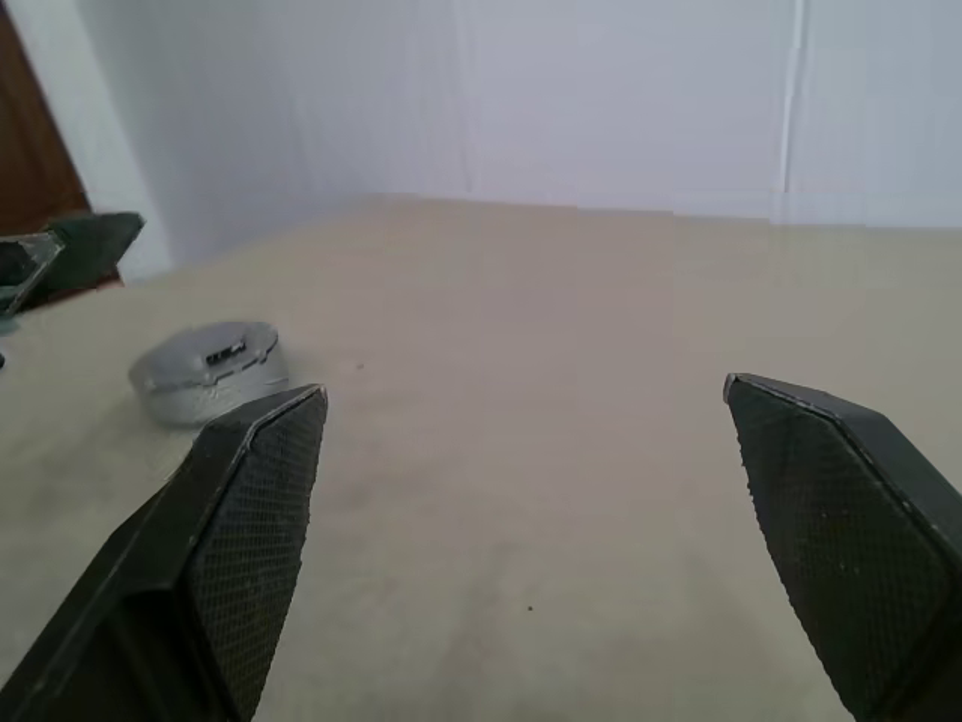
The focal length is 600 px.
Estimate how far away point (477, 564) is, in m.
0.24
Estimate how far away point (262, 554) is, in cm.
7.4
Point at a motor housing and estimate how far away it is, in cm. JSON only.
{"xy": [206, 370], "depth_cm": 36.2}
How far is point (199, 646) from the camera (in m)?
0.06
